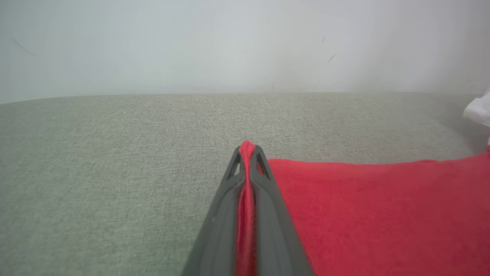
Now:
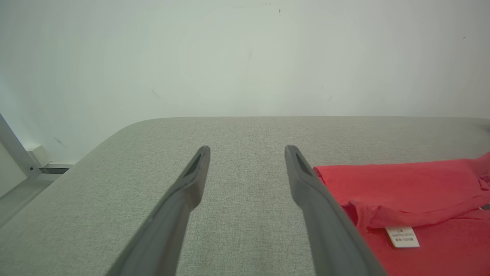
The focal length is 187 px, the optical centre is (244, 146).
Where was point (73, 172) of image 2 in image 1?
out of view
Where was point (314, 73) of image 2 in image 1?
[315, 18]
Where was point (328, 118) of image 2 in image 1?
[350, 110]
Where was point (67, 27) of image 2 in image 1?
out of view
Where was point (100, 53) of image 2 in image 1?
out of view
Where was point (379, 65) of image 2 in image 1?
[410, 16]
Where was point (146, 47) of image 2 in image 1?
out of view
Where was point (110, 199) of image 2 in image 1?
out of view
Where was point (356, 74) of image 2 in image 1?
[376, 27]
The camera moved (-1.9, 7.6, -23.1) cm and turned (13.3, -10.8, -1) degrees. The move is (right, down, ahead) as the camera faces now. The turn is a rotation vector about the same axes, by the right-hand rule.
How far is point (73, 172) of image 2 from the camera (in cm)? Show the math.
Match in image 1: out of view, so can't triangulate
Depth by eye ≈ 31.3 cm
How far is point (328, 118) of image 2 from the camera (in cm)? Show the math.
Match in image 1: (350, 110)
Lens distortion: small
Corrected for the turn = (350, 110) rotated by (-13.3, 10.8, 1) degrees = (401, 154)
Shift in x = 401 − 328 = 73 px
Pixels from centre = 401 − 244 = 157 px
Depth = (focal length × move right − pixels from centre × move ahead) / shift = (187 × (-1.9) − 157 × (-23.1)) / 73 = (-355.3 − (-3626.7)) / 73 = 3271.4 / 73 = 44.8 cm
